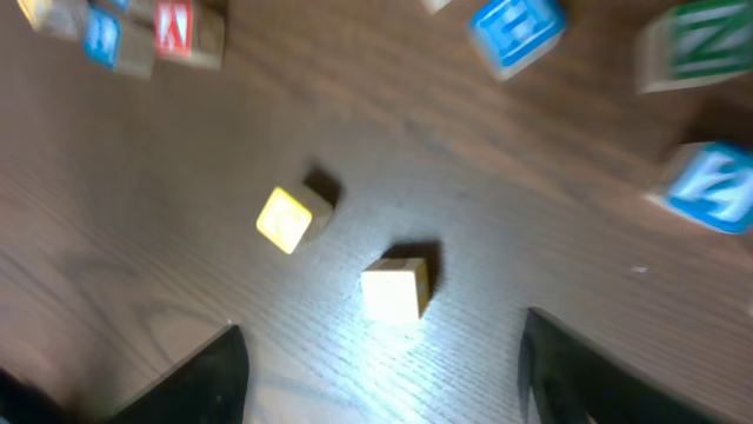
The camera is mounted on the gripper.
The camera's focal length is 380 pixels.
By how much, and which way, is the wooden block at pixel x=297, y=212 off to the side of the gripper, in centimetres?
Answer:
left: 4.6
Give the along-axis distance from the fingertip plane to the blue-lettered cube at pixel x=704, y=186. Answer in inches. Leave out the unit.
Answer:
3.0
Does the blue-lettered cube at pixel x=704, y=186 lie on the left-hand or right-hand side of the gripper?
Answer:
right
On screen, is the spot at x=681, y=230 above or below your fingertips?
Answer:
above
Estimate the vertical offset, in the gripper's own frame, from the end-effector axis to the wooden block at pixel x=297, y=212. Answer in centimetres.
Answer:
down: 2.4
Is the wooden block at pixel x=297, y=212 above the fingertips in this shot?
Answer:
yes
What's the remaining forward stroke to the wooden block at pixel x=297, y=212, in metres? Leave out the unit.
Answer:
0.132
